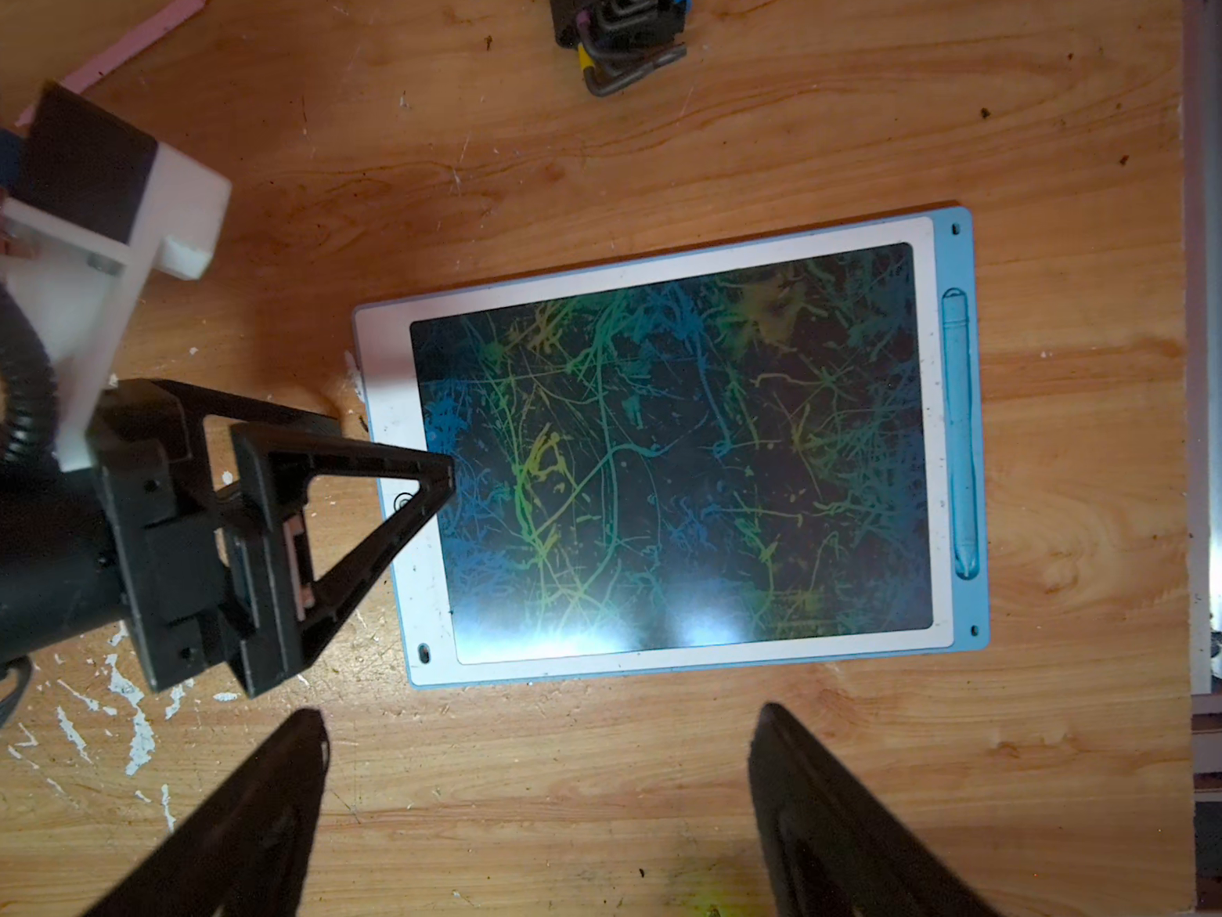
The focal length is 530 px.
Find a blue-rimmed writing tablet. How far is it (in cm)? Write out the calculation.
Pixel: (666, 451)
Edges: (660, 255), (720, 666)
Apparent size = √((720 - 660)² + (666 - 255)²) = 415 px
Real size ≈ 18.9 cm
Distance from the camera = focal length × real size / apparent size = 530 × 18.9 / 415 = 24.1 cm
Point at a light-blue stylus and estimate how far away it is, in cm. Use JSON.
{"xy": [960, 435], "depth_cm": 23.9}
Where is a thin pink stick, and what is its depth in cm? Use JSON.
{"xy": [131, 46], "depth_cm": 26.1}
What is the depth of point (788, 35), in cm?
23.0
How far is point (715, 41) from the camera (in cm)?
23.3
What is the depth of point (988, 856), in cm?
25.9
